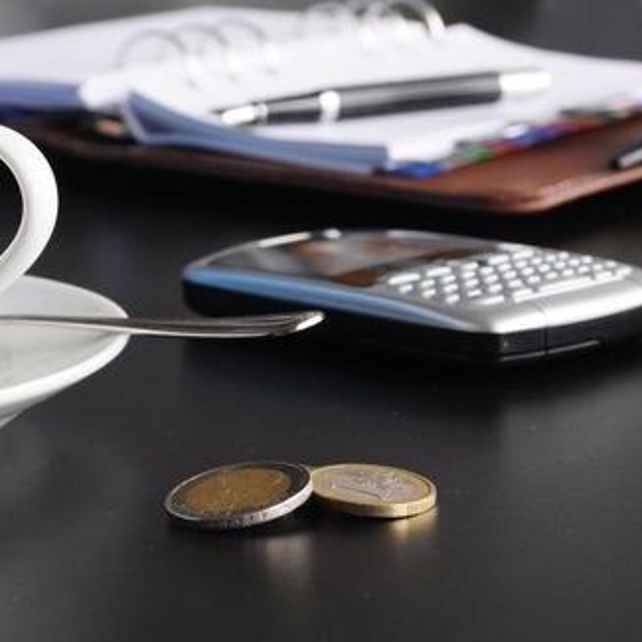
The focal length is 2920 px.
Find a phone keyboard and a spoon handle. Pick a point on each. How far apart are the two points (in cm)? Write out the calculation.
Phone keyboard: at (502, 277), depth: about 63.9 cm
Spoon handle: at (170, 322), depth: about 59.5 cm
Difference in the image plane: about 7.4 cm
Depth difference = 63.9 - 59.5 = 4.4 cm
Straight-line distance = sqrt(difference in the image plane^2 + depth difference^2) = sqrt(7.4^2 + 4.4^2) = 8.6 cm
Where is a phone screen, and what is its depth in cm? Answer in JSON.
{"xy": [348, 257], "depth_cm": 66.4}
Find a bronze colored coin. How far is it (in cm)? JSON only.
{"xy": [240, 494], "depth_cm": 54.7}
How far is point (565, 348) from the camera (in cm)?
62.2
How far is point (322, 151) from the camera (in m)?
0.808
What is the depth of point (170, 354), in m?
0.649
